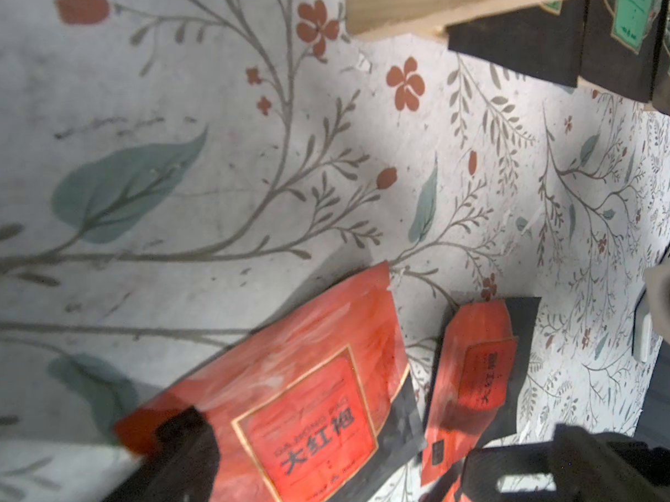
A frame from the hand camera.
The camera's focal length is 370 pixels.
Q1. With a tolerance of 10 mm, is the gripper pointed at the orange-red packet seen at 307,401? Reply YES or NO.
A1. NO

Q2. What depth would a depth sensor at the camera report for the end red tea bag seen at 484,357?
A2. About 183 mm.

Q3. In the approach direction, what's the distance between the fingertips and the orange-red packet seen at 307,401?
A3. Looks like 19 mm.

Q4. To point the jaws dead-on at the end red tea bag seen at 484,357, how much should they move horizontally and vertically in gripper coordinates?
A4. Move 52 mm to the right and 45 mm down.

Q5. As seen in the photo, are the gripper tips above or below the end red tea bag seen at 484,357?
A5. The gripper tips appear below the end red tea bag seen at 484,357 in the photo.

